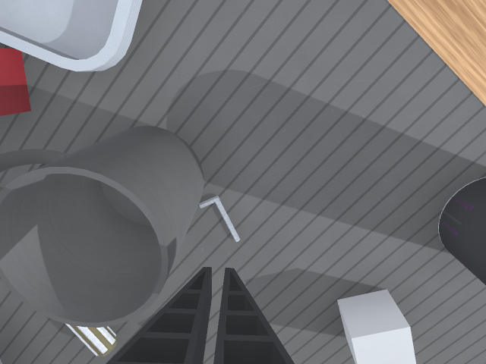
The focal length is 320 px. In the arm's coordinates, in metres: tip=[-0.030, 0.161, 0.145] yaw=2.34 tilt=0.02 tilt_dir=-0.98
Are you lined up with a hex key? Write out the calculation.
Hex key: pixel (223, 214)
Where the gripper would land: (232, 199)
Gap right in the image ≈ -0.007 m
Gap up in the image ≈ -0.011 m
Image right, in the arm's axes = (cos(yaw), sin(yaw)) = (cos(2.34), sin(2.34)) = (-0.696, 0.718)
Image up, in the arm's axes = (-sin(yaw), cos(yaw)) = (-0.718, -0.696)
Move = gap right * image right + gap up * image up = -0.007 * (-0.696, 0.718) + (-0.011) * (-0.718, -0.696) = (0.013, 0.003) m
Target = tip + move = (-0.030, 0.161) + (0.013, 0.003) = (-0.017, 0.164) m
Distance to move = sqrt(0.013^2 + 0.003^2) = 0.013 m
Lined up (within 0.02 m)? 0.013 < 0.02, so yes
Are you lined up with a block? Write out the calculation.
Block: pixel (377, 329)
Where the gripper would land: (232, 199)
Gap right in the image ≈ 0.115 m
Gap up in the image ≈ -0.086 m
Image right, in the arm's axes = (cos(yaw), sin(yaw)) = (cos(2.34), sin(2.34)) = (-0.696, 0.718)
Image up, in the arm's axes = (-sin(yaw), cos(yaw)) = (-0.718, -0.696)
Move = gap right * image right + gap up * image up = 0.115 * (-0.696, 0.718) + (-0.086) * (-0.718, -0.696) = (-0.018, 0.142) m
Target = tip + move = (-0.030, 0.161) + (-0.018, 0.142) = (-0.048, 0.303) m
Distance to move = sqrt((-0.018)^2 + 0.142^2) = 0.143 m
Lined up (within 0.02 m)? 0.143 >= 0.02, so no
